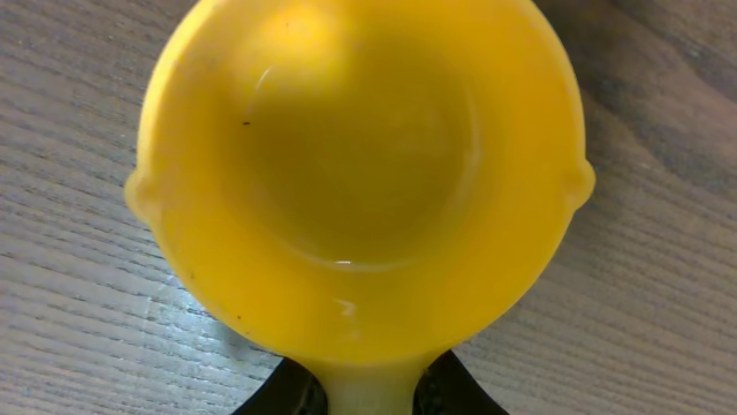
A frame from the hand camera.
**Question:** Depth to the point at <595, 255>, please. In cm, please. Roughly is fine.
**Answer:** Approximately 10 centimeters

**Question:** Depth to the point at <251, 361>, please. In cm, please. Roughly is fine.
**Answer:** Approximately 10 centimeters

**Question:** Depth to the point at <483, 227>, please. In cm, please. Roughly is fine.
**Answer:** Approximately 8 centimeters

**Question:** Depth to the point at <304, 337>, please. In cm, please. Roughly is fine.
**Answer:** Approximately 7 centimeters

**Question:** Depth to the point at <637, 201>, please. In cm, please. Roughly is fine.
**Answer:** Approximately 9 centimeters

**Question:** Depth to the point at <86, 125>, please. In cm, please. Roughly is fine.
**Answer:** Approximately 8 centimeters

